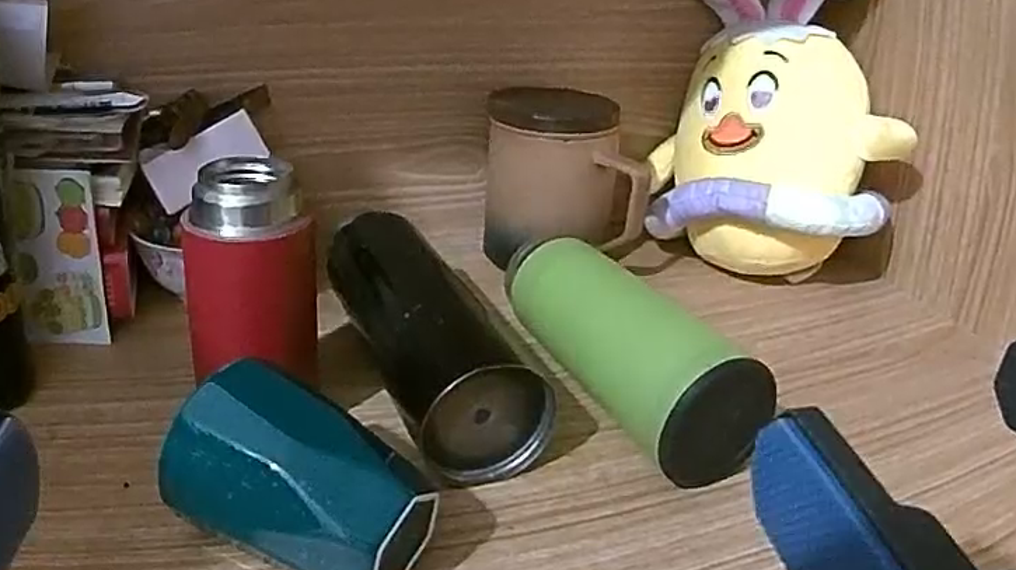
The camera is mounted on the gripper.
How broad is the black cup near (440,360)?
=> The physical width of the black cup near (440,360) comes out to 6.1 cm.
Range to the red flask?
=> The distance between the lens and the red flask is 36.6 cm.
Out of the teal cup near (293,496) and the black cup near (440,360), which is closer in?
=> When the teal cup near (293,496) and the black cup near (440,360) are compared by distance to the camera, the closer is the teal cup.
In this picture, how far from the camera is the green cup near (636,353)?
=> From the viewpoint of this photo, the green cup near (636,353) is 37.6 cm away.
